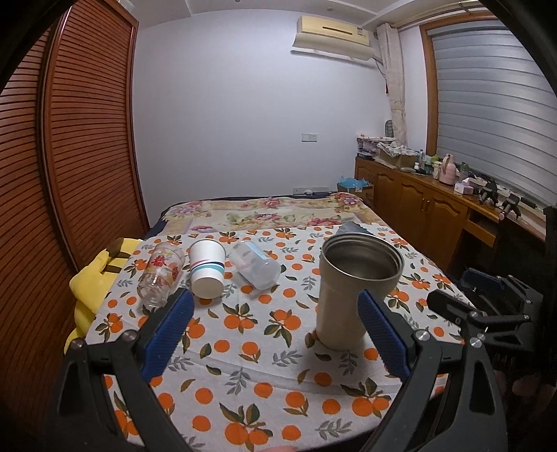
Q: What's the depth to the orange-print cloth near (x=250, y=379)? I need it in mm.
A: The depth is 205 mm.
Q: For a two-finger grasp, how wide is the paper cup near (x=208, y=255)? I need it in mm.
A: I'd put it at 56 mm.
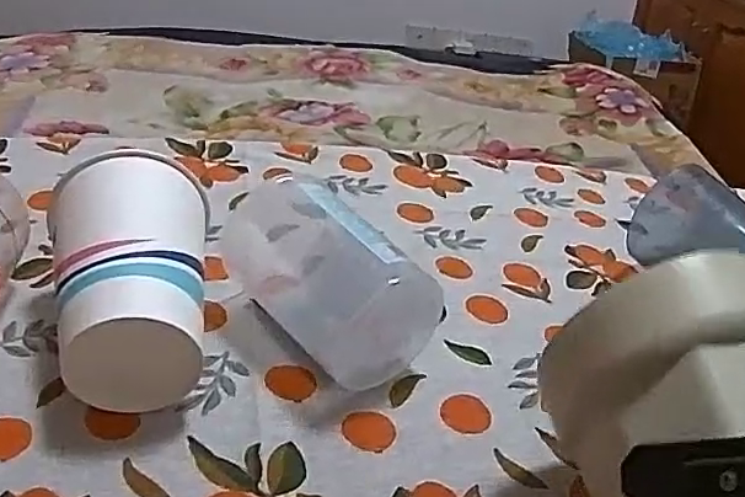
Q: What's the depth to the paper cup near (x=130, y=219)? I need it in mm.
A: The depth is 273 mm.
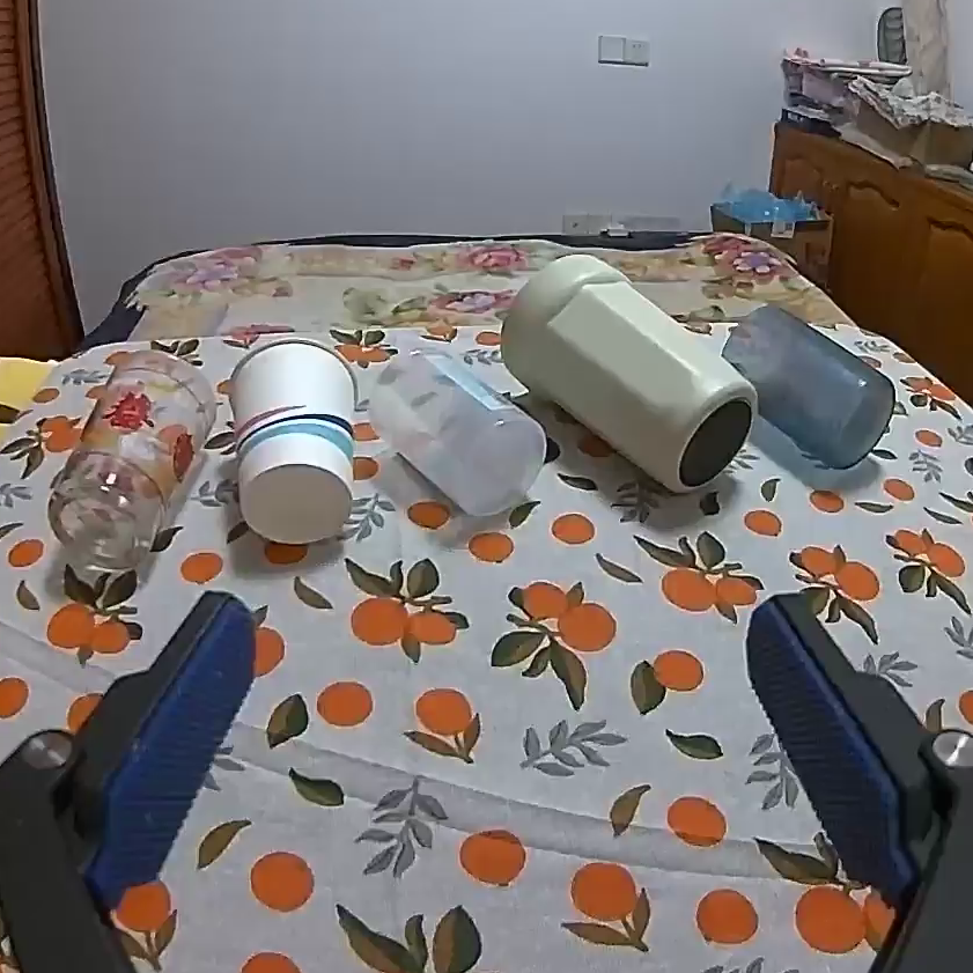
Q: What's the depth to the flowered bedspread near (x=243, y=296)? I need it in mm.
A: The depth is 1231 mm.
